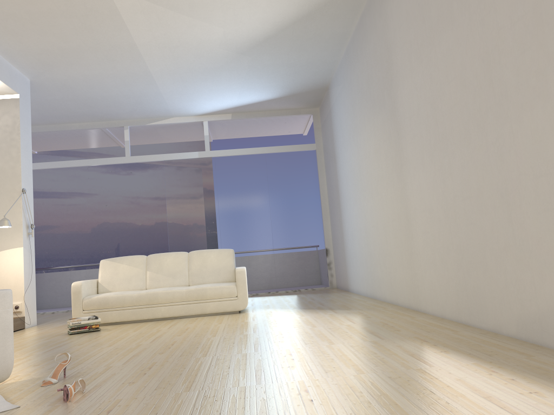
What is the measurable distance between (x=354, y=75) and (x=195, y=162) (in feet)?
13.1

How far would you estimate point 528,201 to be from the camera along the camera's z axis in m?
2.76

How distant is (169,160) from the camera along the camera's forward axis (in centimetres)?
935

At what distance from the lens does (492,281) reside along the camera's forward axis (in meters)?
3.25

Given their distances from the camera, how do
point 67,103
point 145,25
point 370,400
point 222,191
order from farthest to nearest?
point 222,191, point 67,103, point 145,25, point 370,400

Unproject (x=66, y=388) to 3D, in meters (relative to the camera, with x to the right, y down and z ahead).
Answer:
(-1.04, 0.90, 2.38)

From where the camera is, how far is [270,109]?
947 cm

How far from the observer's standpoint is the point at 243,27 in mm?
6088

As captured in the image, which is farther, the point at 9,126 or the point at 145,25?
the point at 9,126

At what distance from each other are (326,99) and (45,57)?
15.2ft

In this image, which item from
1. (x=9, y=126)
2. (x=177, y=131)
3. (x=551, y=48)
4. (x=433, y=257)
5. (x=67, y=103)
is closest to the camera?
(x=551, y=48)

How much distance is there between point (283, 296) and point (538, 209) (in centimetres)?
594

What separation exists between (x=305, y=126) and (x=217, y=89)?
2944 mm

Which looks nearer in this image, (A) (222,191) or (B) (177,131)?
(A) (222,191)

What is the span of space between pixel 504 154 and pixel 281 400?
202 cm

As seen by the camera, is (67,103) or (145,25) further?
(67,103)

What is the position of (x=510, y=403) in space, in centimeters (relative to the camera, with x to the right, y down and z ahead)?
(88, 74, 181)

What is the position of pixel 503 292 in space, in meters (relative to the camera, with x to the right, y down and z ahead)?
(1.47, 0.55, 3.11)

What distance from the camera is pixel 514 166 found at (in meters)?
2.87

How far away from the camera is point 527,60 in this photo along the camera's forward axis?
105 inches

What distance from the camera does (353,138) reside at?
6.88 m

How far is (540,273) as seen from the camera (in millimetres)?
2698

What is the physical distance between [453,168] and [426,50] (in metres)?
1.08
